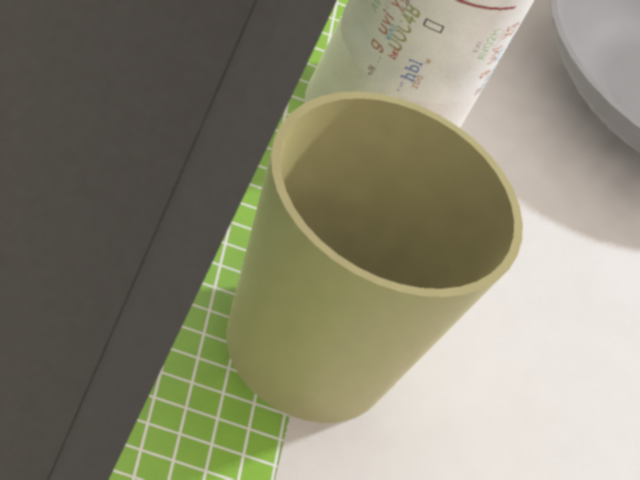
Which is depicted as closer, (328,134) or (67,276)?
(67,276)

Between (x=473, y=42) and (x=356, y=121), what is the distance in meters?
0.076

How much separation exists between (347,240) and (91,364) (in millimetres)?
268

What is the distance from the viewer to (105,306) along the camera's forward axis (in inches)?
14.11

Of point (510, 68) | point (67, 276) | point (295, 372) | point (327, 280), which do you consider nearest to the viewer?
point (67, 276)

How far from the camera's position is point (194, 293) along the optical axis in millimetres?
336

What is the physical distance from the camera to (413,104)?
0.595 m

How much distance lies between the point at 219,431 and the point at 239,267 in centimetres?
7.2

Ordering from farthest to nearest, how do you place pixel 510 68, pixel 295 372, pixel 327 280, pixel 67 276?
pixel 510 68 → pixel 295 372 → pixel 327 280 → pixel 67 276

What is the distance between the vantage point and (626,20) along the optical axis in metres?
0.804

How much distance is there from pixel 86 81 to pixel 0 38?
2.77 inches

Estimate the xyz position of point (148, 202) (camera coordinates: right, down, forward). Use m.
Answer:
(-0.032, -0.007, 0.337)

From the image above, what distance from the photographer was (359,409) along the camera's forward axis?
606mm

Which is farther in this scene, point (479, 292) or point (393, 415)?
point (393, 415)

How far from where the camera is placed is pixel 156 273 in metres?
0.334

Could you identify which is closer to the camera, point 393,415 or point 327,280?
point 327,280

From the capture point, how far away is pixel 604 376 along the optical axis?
667 millimetres

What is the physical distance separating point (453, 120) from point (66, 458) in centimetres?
33.3

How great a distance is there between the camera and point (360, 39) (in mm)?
665

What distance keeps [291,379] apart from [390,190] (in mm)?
74

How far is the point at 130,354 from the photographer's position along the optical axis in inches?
13.65

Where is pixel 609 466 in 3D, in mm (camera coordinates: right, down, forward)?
(101, 79, 639)

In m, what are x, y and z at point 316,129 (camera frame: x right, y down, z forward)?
(-0.001, -0.035, 0.587)
